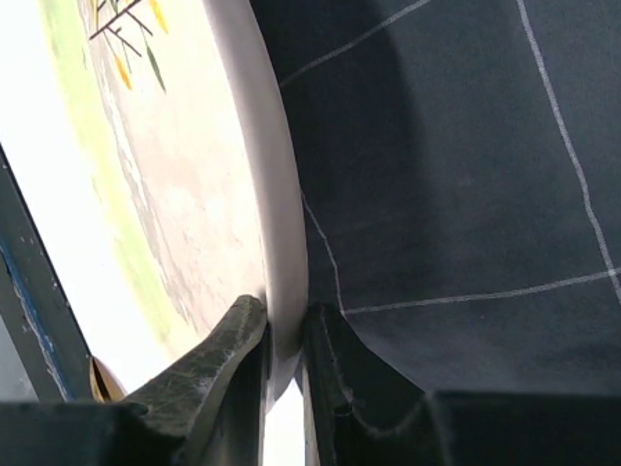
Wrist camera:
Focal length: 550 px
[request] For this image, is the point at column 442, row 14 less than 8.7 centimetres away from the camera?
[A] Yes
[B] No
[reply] [B]
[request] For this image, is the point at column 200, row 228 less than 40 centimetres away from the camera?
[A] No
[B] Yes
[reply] [B]
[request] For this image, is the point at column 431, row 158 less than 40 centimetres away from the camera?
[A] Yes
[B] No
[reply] [A]
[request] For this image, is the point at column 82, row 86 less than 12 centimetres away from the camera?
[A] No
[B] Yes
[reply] [A]
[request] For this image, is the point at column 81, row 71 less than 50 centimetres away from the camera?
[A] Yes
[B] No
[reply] [A]
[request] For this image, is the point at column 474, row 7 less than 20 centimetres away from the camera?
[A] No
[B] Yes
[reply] [B]
